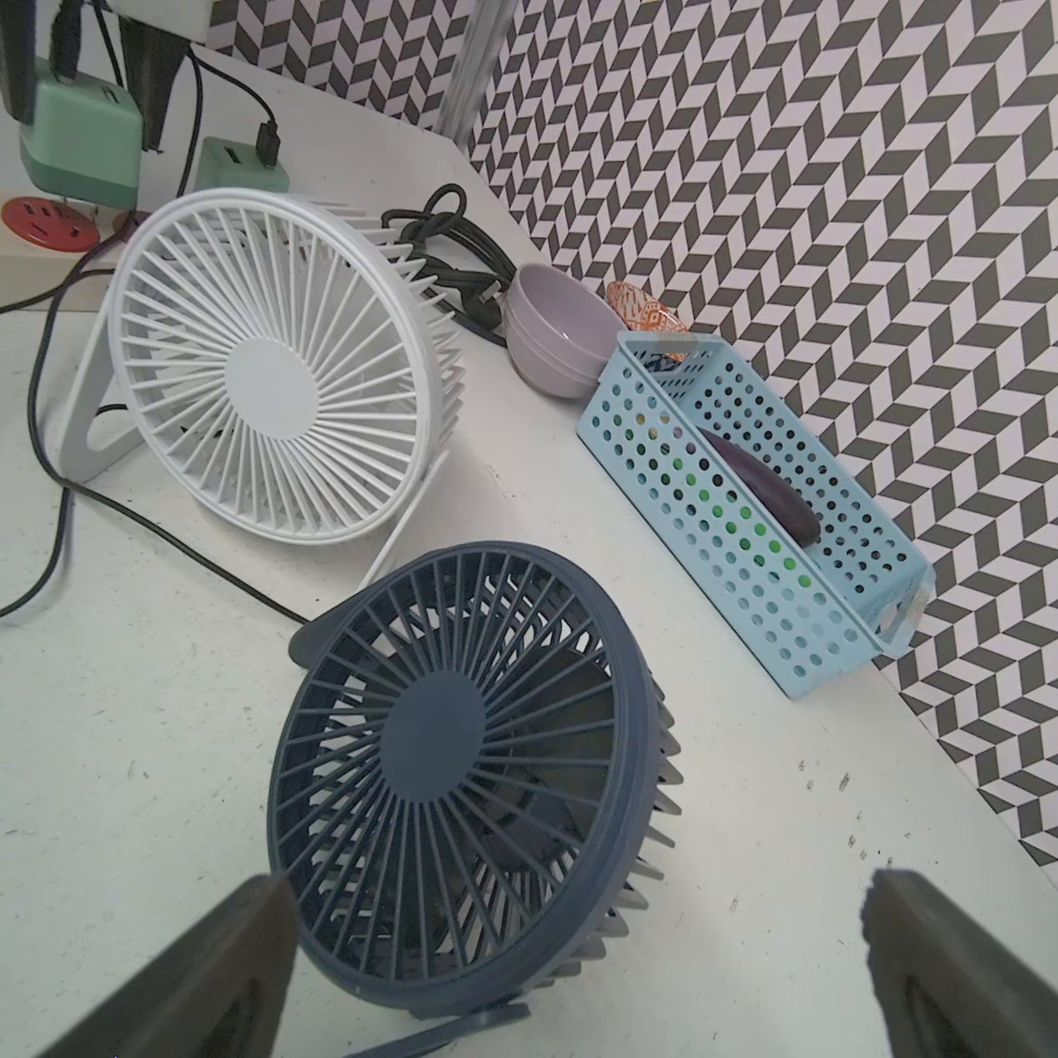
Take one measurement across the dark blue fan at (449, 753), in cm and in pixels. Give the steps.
Actual size ~ 12.2 cm
Opposite edges: (369, 586), (557, 978)
Size in the image = sqrt((557 - 369)**2 + (978 - 586)**2) = 435 px
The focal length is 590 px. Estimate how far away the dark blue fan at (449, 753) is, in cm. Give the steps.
Distance = focal length * actual size / size in the image = 590 * 12.2 / 435 = 16.5 cm
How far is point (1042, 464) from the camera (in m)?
0.453
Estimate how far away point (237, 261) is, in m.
0.215
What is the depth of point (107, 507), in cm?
26.2
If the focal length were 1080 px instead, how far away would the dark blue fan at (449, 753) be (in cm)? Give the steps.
Distance = focal length * actual size / size in the image = 1080 * 12.2 / 435 = 30.3 cm
